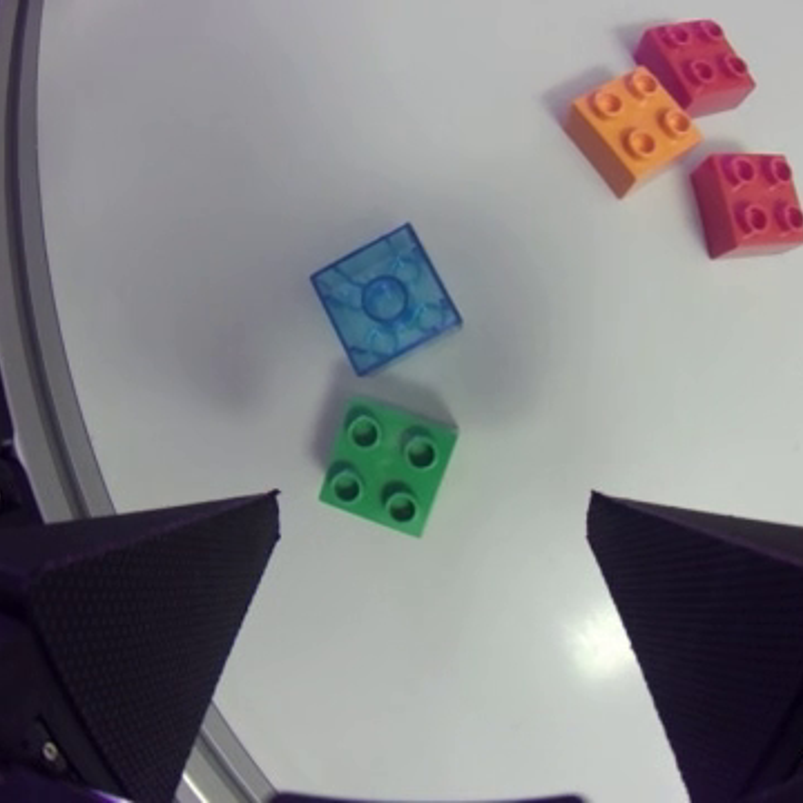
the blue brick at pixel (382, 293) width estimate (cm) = 3
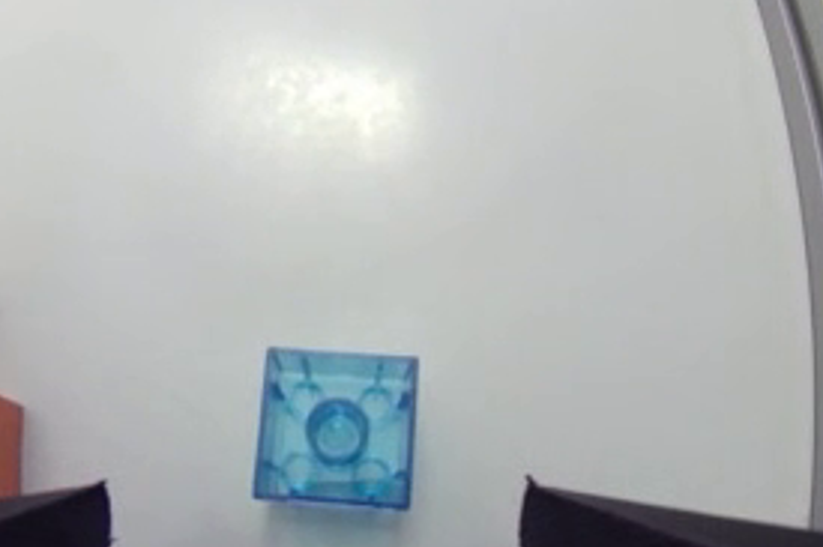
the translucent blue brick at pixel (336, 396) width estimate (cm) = 3
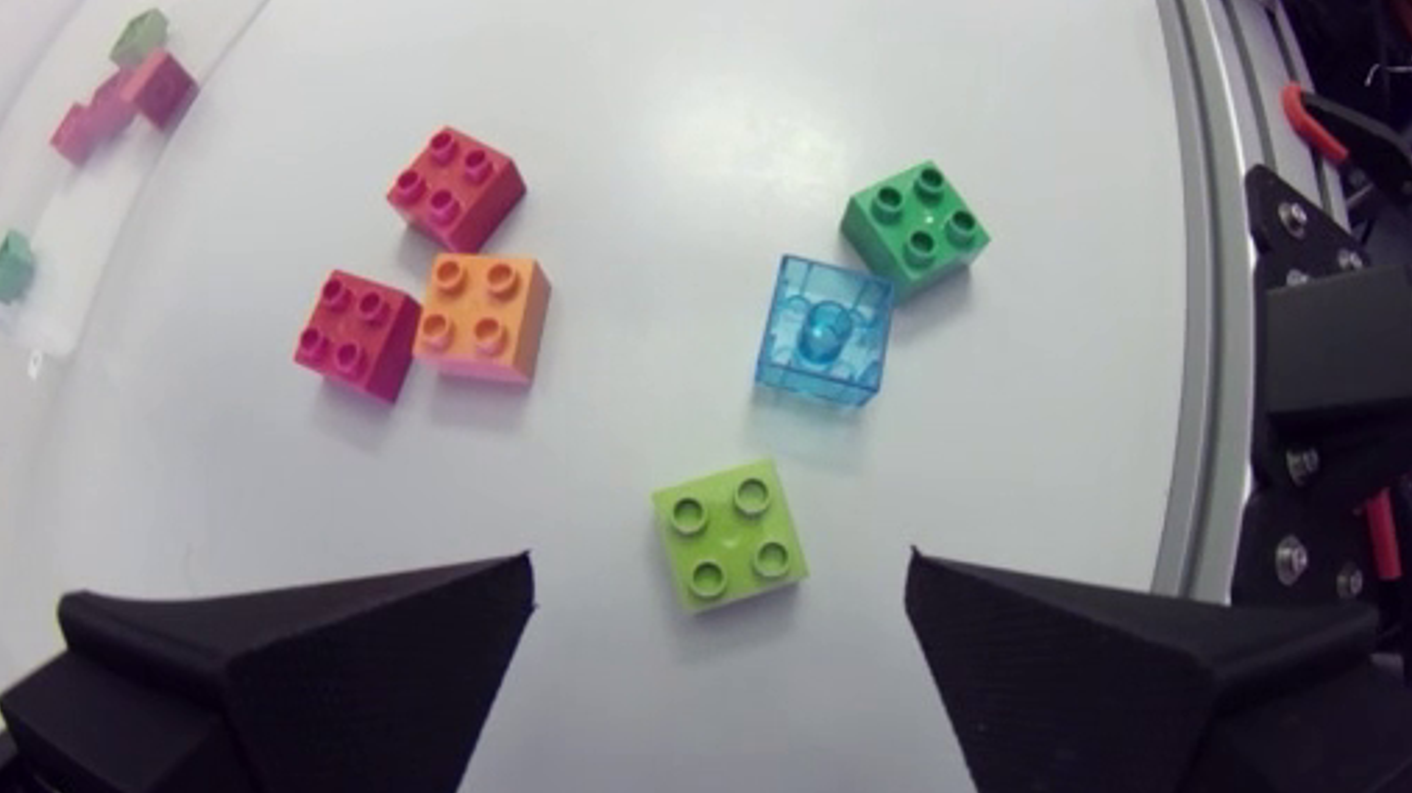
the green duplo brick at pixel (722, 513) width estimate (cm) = 3
